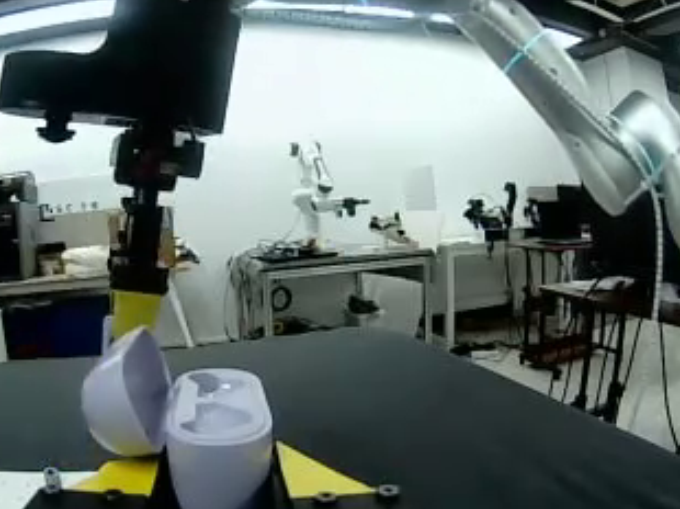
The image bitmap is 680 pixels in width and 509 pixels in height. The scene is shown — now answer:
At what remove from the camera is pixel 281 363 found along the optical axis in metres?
0.57

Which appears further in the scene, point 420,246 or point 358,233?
point 358,233

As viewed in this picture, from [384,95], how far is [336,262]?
5.464ft

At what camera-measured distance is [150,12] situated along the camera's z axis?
17.9 centimetres

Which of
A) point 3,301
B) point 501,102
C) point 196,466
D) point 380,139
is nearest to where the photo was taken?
point 196,466

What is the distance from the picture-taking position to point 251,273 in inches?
96.21

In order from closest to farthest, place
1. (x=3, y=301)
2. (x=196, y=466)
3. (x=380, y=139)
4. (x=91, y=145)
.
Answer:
(x=196, y=466) → (x=3, y=301) → (x=91, y=145) → (x=380, y=139)

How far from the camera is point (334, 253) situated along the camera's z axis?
2.48 metres

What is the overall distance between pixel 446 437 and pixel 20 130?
10.907ft

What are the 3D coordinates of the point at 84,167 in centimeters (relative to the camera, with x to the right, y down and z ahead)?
(-167.2, -60.5, 271.2)

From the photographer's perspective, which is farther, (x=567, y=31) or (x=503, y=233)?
(x=567, y=31)

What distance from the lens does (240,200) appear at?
9.946ft

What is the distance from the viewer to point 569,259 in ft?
10.35

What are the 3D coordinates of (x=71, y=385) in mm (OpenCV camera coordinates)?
(-318, 159, 474)

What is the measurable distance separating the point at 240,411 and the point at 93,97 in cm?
15.2

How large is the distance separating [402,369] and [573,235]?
269.3 cm

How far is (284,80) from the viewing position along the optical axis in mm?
3150

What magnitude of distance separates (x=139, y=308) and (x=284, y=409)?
25.2cm

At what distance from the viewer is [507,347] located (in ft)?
10.49

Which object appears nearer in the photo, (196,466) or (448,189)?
(196,466)

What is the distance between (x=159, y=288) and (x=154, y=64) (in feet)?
0.35

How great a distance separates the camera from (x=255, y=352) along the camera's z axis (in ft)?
2.06

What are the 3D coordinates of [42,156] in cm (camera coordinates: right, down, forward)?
(-197.1, -70.0, 262.0)
